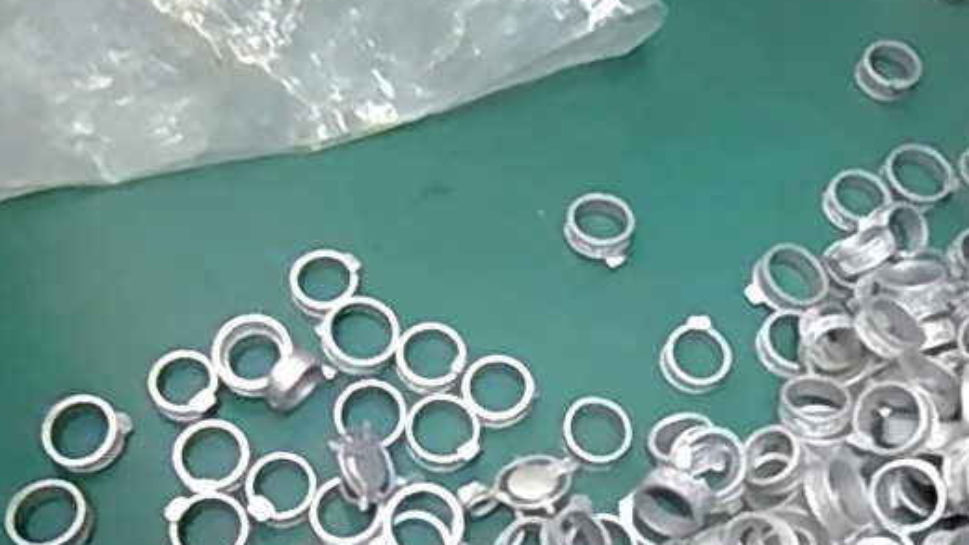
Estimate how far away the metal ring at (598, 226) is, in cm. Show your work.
Edges: (607, 192), (607, 268)
Actual size: about 3.0 cm
Apparent size = 268 - 192 = 76 px
Focal length: about 1110 px
Depth = focal length * actual size / apparent size = 1110 * 3.0 / 76 = 43.8 cm
